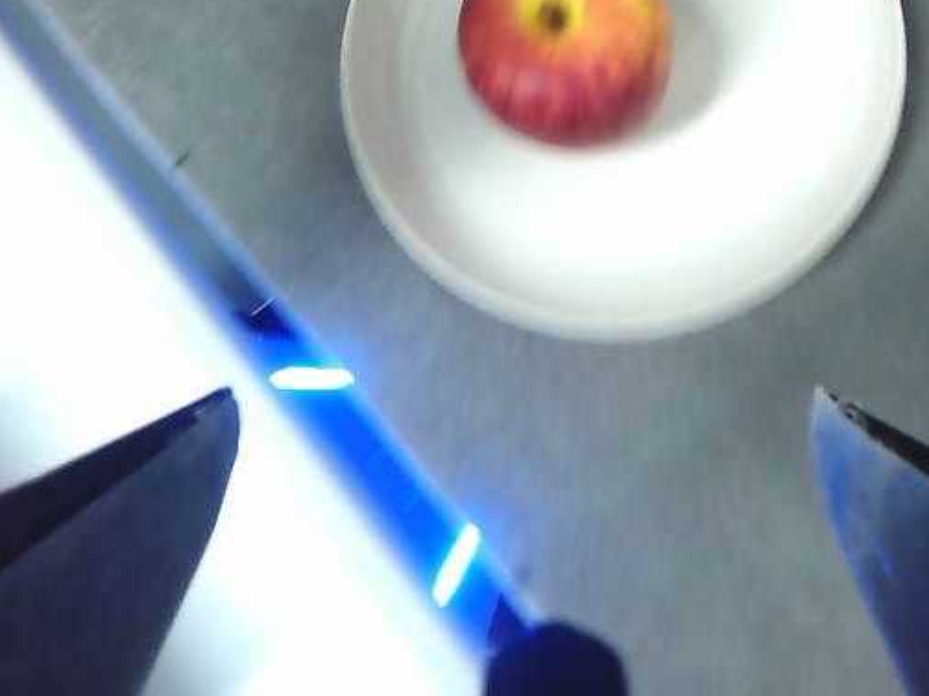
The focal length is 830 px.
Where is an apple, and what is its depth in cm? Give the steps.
Location: (564, 17)
Edges: (458, 38), (669, 38)
Size in pixels = 669 - 458 = 211 px
Actual size: about 6.7 cm
Distance from the camera = focal length * actual size / size in pixels = 830 * 6.7 / 211 = 26.4 cm
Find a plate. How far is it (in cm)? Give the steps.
Location: (654, 233)
Edges: (342, 74), (904, 74)
Size in pixels = 904 - 342 = 562 px
Actual size: about 20.0 cm
Distance from the camera = focal length * actual size / size in pixels = 830 * 20.0 / 562 = 29.5 cm
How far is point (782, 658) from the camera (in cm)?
30.1
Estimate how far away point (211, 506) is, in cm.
9.9
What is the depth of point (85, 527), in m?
0.077
